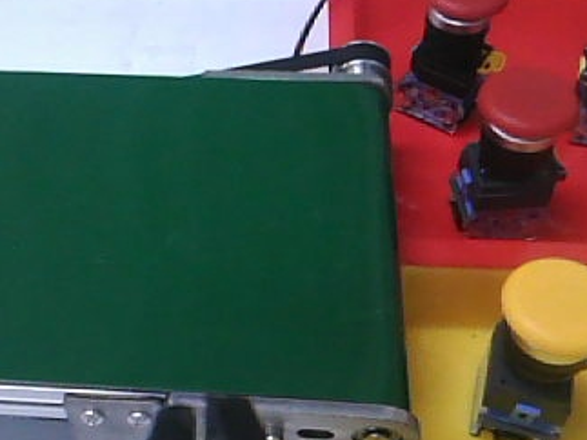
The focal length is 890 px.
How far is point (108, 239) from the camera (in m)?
0.328
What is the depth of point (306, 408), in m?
0.283
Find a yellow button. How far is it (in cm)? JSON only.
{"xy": [558, 304], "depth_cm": 29.2}
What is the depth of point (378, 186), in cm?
34.0
